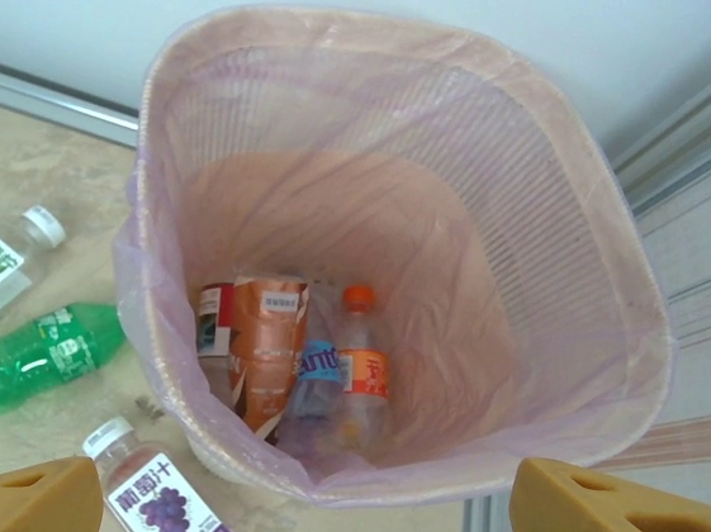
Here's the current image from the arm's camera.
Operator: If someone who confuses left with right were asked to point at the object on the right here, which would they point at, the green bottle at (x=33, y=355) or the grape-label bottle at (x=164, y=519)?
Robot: the green bottle
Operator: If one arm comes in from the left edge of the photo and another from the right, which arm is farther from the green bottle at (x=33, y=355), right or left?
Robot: right
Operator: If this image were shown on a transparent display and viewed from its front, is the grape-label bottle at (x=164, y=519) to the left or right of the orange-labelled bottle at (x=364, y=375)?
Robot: left
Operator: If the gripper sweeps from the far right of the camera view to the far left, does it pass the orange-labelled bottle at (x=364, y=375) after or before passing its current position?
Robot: before
